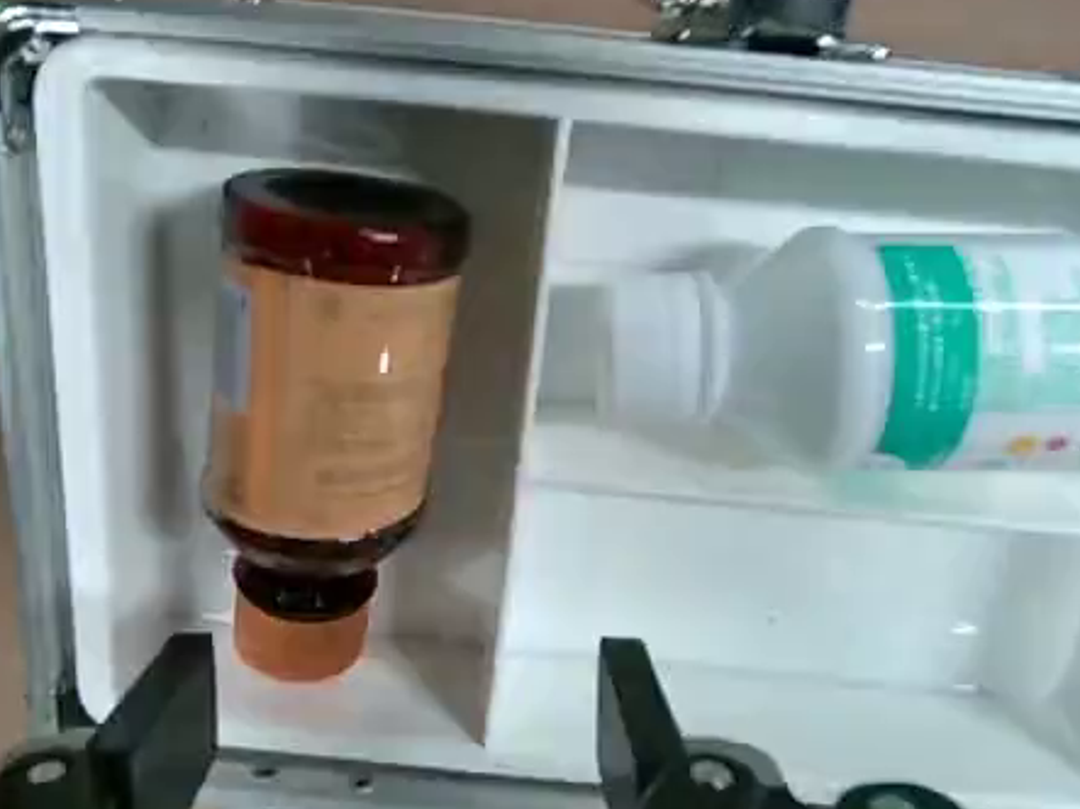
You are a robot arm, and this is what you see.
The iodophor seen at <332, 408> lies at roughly 16 cm from the camera.
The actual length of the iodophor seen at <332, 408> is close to 10 cm.
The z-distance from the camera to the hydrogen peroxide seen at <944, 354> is 15 cm.
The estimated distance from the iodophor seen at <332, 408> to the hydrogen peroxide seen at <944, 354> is 10 cm.
